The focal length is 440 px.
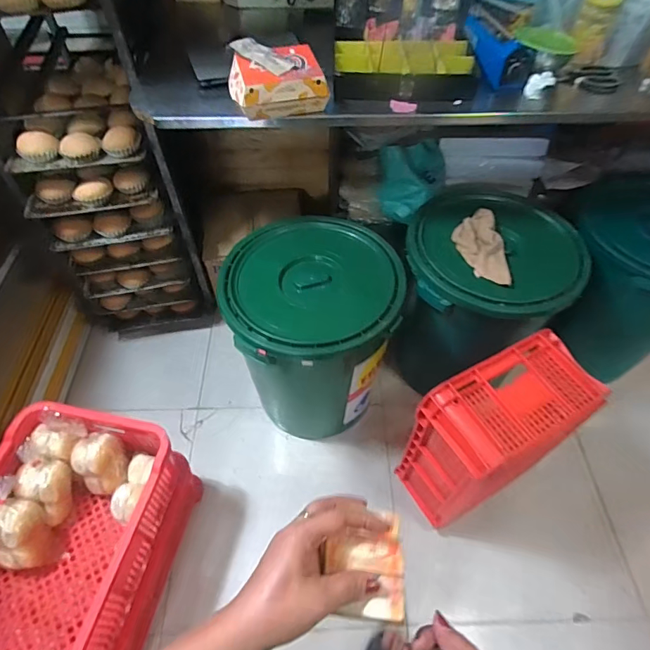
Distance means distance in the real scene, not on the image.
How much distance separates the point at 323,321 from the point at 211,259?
1.964ft

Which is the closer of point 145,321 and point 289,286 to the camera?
point 289,286

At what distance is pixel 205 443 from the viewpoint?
4.448 ft

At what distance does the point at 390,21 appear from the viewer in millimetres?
1007

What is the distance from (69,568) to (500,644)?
40.14 inches

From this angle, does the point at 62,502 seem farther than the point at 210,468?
No

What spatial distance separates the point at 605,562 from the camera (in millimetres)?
1098

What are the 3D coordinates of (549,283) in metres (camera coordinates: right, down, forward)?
(0.512, -0.094, 0.990)

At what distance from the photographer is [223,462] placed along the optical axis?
133.1 centimetres

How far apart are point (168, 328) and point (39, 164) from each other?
691 millimetres

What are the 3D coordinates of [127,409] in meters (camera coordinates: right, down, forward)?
(-0.631, 0.269, 1.392)

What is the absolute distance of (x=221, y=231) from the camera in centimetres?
148.4

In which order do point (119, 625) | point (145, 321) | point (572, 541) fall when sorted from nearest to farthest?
point (119, 625) < point (572, 541) < point (145, 321)

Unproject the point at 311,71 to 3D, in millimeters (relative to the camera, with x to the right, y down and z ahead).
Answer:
(-25, -493, 846)

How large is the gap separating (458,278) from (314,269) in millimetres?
342

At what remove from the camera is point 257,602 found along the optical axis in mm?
315

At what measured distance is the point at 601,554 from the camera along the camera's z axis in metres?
1.10

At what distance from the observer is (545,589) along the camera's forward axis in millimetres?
1084

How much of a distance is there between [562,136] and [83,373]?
5.813ft

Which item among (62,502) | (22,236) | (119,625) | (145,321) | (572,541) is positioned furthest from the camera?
(145,321)

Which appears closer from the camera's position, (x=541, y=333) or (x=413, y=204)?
(x=541, y=333)

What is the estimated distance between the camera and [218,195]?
66.29 inches

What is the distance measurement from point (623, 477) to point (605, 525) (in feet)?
0.73
